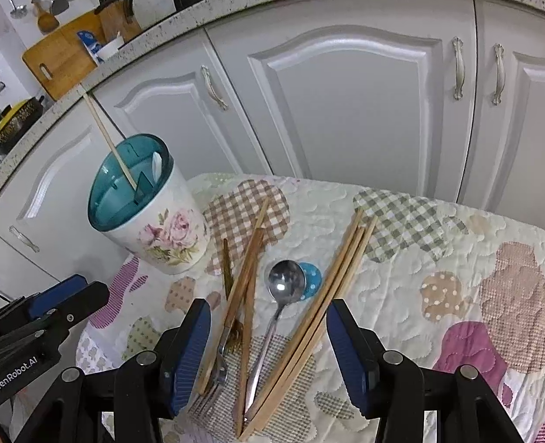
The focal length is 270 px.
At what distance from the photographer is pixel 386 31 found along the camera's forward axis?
0.298 m

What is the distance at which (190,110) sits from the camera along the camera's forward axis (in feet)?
1.854

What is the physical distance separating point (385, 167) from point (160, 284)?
0.468 m

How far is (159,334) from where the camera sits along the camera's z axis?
0.269 m

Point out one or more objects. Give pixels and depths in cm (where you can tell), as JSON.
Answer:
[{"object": "fork", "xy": [218, 369], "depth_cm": 22.5}, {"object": "small table", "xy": [502, 277]}, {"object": "metal spoon", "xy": [283, 281], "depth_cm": 24.5}]

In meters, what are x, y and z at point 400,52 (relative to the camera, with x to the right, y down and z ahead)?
(0.195, -0.260, 0.316)

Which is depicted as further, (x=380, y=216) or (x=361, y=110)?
(x=361, y=110)

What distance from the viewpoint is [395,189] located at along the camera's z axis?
21.64 inches

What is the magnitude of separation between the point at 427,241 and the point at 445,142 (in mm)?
289

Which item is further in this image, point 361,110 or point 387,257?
point 361,110

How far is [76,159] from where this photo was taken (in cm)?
59.1

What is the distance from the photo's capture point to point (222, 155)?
664 mm

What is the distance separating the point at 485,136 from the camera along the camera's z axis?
1.153 ft

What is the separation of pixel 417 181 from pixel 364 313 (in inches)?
15.88

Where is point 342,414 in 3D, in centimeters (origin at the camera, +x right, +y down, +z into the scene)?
(5.7, 15.2, 16.8)

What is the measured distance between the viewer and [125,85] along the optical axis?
1.776 ft

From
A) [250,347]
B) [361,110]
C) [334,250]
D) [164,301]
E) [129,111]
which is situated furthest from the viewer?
[129,111]

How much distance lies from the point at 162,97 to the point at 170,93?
0.116ft
